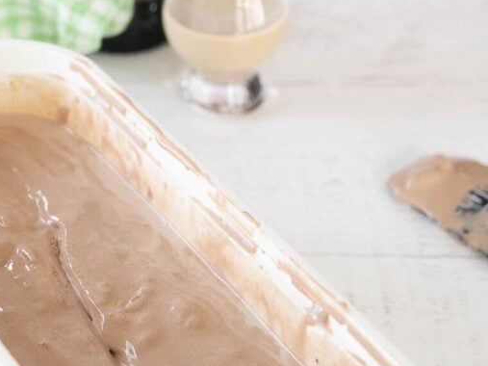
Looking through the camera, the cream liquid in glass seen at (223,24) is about 90.8 centimetres away.
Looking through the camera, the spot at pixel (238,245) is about 73.6 centimetres away.
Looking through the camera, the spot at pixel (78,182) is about 80.2 centimetres away.
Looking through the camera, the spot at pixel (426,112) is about 92.0 centimetres away.
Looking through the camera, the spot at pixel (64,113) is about 83.6 centimetres away.
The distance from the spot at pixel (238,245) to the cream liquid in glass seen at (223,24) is 19.9 centimetres.
